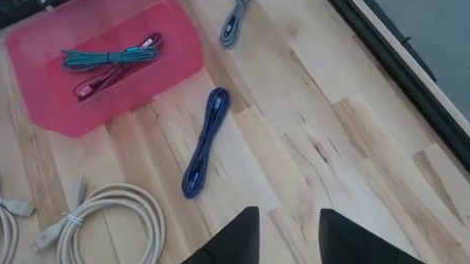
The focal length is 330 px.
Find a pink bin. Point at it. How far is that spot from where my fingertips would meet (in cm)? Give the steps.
Where the fingertips would meet: pixel (290, 220), depth ≈ 10.9 cm
Pink bin: pixel (127, 9), depth ≈ 56.2 cm
Ahead = object depth - fingertip depth = 56.2 - 10.9 = 45.3 cm
Right of the fingertips ≈ -23.2 cm
Down from the fingertips ≈ -28.0 cm
Straight-line distance = √(ahead² + right² + down²) = √(45.3² + (-23.2)² + (-28.0)²) = 58.1 cm
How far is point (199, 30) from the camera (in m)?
0.546
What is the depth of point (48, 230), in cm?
44.0
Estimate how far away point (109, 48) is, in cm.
55.1
